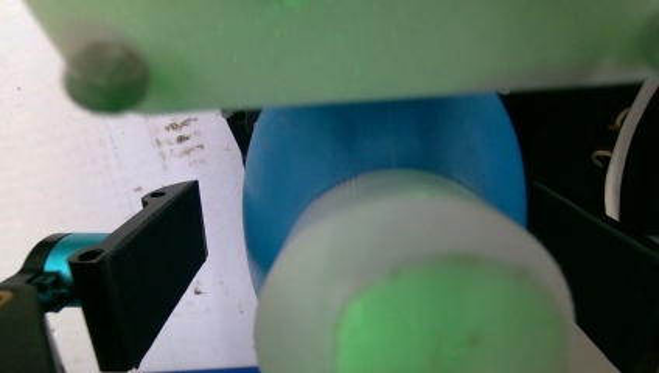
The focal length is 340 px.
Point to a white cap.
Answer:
(412, 288)

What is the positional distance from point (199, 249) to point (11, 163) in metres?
0.296

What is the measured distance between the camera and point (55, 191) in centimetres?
28.7

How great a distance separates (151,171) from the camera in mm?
277

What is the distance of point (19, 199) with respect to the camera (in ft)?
0.955

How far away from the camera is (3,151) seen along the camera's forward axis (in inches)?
11.15

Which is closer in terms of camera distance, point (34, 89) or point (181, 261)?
point (181, 261)

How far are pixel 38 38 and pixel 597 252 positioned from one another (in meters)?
0.369

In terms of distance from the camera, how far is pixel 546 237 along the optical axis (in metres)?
0.091

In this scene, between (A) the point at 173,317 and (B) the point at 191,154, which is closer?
(B) the point at 191,154

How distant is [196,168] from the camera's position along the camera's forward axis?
273mm

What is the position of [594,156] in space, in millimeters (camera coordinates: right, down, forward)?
(258, -30, 326)

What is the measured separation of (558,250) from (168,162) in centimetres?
27.0

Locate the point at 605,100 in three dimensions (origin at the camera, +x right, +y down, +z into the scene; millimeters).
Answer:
(257, -80, 311)

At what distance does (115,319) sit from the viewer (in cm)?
6.4

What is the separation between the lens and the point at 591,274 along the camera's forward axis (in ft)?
0.248

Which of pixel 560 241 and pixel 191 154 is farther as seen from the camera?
pixel 191 154

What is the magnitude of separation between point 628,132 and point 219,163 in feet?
1.195
